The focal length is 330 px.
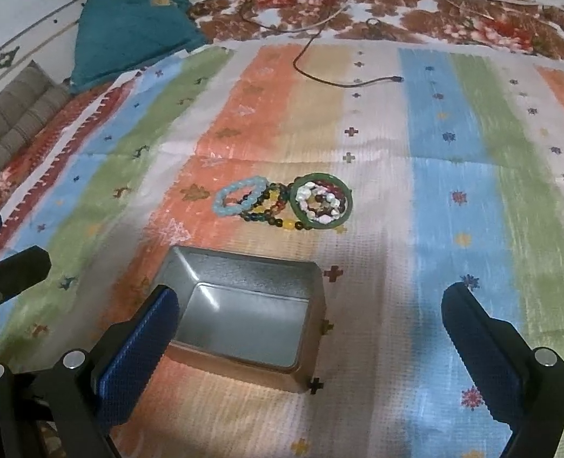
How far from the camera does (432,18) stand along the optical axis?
2.232ft

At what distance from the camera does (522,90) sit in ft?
1.562

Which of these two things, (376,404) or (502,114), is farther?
(502,114)

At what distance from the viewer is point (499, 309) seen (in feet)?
0.853

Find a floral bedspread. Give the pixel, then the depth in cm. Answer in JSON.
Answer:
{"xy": [452, 13], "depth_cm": 66.9}

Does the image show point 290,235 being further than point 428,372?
Yes

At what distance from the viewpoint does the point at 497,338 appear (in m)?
0.074

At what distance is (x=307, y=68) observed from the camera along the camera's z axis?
23.40 inches

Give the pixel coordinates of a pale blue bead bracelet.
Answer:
[239,197]

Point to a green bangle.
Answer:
[321, 202]

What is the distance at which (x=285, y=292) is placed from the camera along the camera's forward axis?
301 millimetres

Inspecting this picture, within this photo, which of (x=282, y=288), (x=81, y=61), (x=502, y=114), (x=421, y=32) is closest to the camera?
(x=282, y=288)

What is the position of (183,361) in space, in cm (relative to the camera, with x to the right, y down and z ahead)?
(-8.9, 11.9, 27.2)

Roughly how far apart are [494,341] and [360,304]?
0.227m

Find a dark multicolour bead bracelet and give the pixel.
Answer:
(271, 210)

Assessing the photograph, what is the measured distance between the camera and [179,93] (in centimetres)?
61.6

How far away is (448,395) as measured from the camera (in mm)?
225

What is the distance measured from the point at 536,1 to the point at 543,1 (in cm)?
3.1

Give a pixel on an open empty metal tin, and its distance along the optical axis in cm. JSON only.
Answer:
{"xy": [243, 313], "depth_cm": 30.7}

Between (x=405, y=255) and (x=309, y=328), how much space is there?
13.8 cm

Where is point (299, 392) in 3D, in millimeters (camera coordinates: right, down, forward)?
(12, 136, 251)

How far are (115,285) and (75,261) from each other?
94 mm
